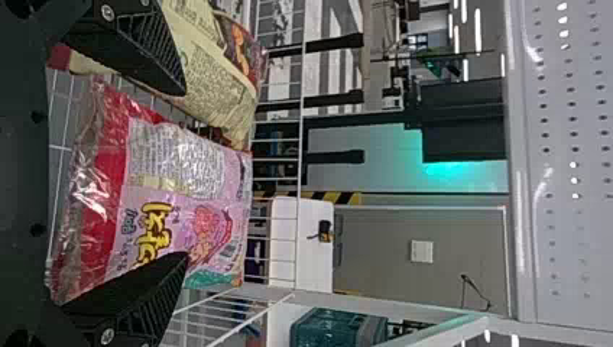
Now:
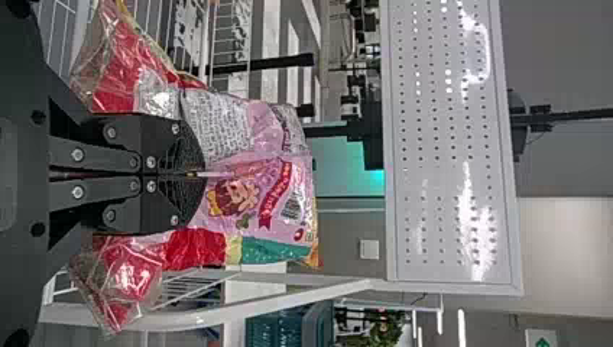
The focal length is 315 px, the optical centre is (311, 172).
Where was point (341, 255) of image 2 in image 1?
[390, 256]
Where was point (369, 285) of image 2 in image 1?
[489, 326]
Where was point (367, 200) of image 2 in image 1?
[424, 196]
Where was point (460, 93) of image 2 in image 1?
out of view
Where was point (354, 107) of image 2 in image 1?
[396, 100]
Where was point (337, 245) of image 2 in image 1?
[385, 245]
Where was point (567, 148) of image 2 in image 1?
out of view
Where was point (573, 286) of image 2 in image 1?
out of view
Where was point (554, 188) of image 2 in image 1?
out of view
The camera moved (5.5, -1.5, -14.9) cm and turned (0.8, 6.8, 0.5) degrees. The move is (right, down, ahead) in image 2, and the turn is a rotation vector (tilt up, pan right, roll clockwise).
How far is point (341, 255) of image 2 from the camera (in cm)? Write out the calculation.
In image 1: (390, 256)
Lens distortion: small
With the camera's turn undone = (390, 256) rotated by (-0.8, -6.8, -0.5) degrees = (352, 258)
Shift in x = 352 - 341 = 11 px
Pixels from centre = 352 - 311 = 41 px
Depth = (focal length * move right - pixels from centre * move ahead) / shift = (315 * 5.5 - 41 * (-14.9)) / 11 = (1732.5 - (-610.9)) / 11 = 2343.4 / 11 = 213.0 cm
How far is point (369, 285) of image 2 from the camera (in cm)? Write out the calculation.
In image 1: (489, 326)
Lens distortion: small
With the camera's turn undone = (489, 326) rotated by (-0.8, -6.8, -0.5) degrees = (445, 321)
Shift in x = 445 - 369 = 76 px
Pixels from centre = 445 - 311 = 134 px
Depth = (focal length * move right - pixels from centre * move ahead) / shift = (315 * 5.5 - 134 * (-14.9)) / 76 = (1732.5 - (-1996.6)) / 76 = 3729.1 / 76 = 49.1 cm
